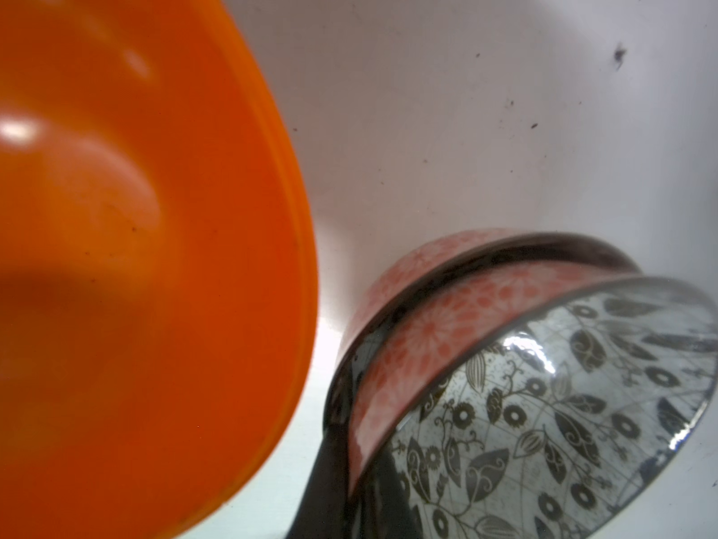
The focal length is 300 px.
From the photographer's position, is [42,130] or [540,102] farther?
[540,102]

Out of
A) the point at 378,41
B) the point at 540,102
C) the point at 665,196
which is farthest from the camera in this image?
the point at 665,196

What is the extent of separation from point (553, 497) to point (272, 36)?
186 mm

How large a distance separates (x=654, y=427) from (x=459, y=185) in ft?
0.342

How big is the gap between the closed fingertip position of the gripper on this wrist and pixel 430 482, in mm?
55

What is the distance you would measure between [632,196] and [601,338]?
0.274ft

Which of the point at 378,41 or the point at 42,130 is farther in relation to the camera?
the point at 378,41

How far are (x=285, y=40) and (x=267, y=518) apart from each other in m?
0.231

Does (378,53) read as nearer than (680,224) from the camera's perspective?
Yes

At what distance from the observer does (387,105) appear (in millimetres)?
107

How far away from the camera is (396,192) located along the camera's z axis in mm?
121

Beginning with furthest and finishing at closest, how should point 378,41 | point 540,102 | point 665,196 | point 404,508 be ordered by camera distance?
point 665,196
point 540,102
point 378,41
point 404,508

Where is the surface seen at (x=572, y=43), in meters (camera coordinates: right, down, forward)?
(0.080, -0.080, 0.114)

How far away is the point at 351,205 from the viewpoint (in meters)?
0.119

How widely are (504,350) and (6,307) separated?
6.52 inches

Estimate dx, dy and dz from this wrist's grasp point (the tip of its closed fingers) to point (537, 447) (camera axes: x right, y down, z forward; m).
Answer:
(0.076, 0.021, 0.034)

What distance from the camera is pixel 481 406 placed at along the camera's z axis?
0.139 meters

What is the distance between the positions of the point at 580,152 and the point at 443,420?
0.126m

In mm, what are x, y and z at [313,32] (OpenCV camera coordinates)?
(-14, -70, 94)

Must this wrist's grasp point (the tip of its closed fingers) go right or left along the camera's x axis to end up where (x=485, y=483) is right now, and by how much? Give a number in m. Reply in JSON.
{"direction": "right", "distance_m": 0.054}

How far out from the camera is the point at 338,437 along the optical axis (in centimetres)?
8.4

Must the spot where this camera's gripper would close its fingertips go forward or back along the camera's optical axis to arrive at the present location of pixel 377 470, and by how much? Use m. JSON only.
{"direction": "back", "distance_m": 0.025}

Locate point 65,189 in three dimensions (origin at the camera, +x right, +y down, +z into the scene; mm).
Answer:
(-74, -19, 75)

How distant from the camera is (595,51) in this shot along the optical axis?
117mm

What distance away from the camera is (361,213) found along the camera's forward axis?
0.121 meters

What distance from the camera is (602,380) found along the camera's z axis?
11.4 centimetres

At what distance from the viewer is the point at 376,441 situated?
66mm
